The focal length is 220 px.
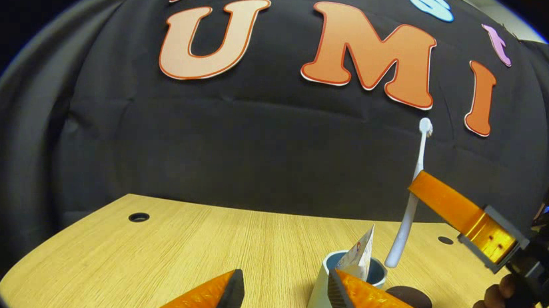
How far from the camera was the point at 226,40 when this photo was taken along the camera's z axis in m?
0.49

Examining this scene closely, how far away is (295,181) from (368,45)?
1.577 feet

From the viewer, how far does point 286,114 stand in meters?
0.52

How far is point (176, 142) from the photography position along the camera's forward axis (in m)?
0.55

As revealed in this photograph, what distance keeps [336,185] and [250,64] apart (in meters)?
0.43

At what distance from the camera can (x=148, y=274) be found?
0.838 ft

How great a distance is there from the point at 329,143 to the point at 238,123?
0.24 m

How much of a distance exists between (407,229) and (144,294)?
1.228ft

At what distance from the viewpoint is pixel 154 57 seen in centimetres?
50.7

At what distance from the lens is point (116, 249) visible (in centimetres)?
29.6

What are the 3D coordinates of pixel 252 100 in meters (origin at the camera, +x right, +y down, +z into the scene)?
(-0.056, -0.154, 0.521)

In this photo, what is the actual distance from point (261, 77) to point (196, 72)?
17.6 cm

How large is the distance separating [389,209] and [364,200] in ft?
0.32

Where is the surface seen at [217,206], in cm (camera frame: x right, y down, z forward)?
(-16.7, 16.7, 58.3)

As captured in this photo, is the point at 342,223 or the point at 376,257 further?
the point at 342,223

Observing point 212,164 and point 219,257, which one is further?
point 212,164

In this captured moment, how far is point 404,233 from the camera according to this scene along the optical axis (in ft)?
0.60

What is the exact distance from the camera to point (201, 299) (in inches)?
3.42

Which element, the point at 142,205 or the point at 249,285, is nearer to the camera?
the point at 249,285

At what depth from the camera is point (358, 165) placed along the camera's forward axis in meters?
0.54

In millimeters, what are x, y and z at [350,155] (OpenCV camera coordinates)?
(197, -1, 536)
